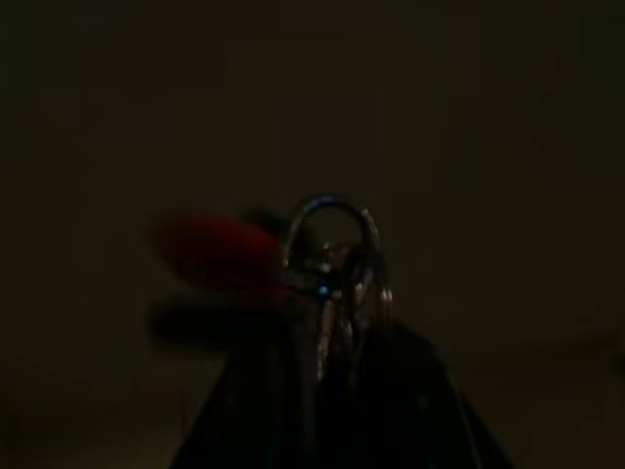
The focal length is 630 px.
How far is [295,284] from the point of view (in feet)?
0.331

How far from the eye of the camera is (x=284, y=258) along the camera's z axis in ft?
0.351

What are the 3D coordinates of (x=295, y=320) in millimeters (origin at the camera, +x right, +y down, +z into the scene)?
(-3, 13, 97)

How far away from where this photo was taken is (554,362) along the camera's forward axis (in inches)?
33.29

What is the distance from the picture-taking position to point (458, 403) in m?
0.079

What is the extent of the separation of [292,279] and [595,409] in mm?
855

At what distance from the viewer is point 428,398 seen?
3.09 inches

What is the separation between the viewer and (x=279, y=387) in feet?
0.271

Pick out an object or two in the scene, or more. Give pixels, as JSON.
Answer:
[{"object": "keys", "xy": [332, 243]}, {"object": "red tag", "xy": [214, 249]}]

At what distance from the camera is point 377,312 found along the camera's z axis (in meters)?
0.097

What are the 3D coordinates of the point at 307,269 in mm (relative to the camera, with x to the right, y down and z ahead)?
(-1, 6, 103)

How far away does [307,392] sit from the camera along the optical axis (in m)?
0.092
